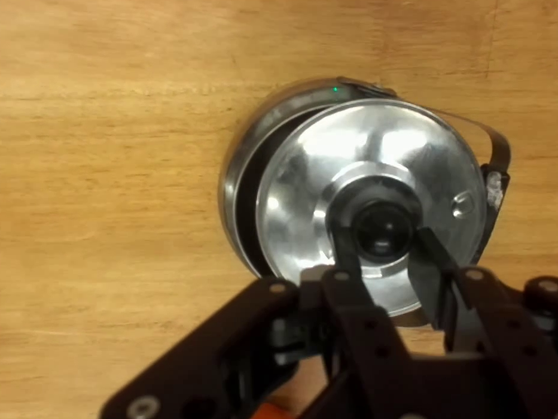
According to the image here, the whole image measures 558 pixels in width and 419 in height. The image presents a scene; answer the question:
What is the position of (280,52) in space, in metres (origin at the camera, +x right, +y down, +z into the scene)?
(0.001, -0.086, 0.242)

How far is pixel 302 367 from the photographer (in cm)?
31.2

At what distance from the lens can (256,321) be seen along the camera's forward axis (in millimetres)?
106

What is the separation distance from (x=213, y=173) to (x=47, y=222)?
104 mm

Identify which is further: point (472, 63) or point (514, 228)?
point (514, 228)

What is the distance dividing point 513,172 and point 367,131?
5.90 inches

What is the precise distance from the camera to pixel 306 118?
0.586 feet

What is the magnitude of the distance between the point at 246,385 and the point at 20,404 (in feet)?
0.966

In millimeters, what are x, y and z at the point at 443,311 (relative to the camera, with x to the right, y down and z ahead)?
(51, 32, 132)

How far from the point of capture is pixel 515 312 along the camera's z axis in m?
0.099

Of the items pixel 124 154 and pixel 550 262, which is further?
pixel 550 262

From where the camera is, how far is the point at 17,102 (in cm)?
25.0

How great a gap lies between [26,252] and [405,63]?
9.98 inches

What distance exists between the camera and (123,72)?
245mm

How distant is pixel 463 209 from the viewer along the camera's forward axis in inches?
6.87

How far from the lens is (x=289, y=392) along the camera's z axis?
31.9 cm

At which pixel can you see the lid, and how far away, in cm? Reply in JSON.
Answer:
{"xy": [307, 189], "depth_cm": 17.6}

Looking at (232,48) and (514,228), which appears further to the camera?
(514,228)
